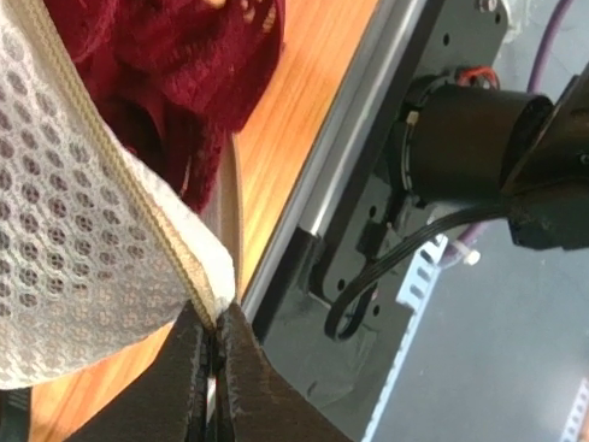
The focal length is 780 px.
Operator: Does the point at (66, 269) lie beyond 200 mm of the camera?
Robot: No
Operator: How much more remote from the camera is the point at (585, 113) than the point at (204, 396), in mm?
Robot: 228 mm
Operator: Compare the depth of the point at (360, 165) and the point at (6, 148); which is closer to the camera?
Robot: The point at (6, 148)
Operator: Compute the depth of the point at (239, 161) in camera coordinates. Use mm.
Robot: 328 mm
Operator: Would you say the point at (435, 71) lies more than 250 mm from where the camera is?
Robot: Yes
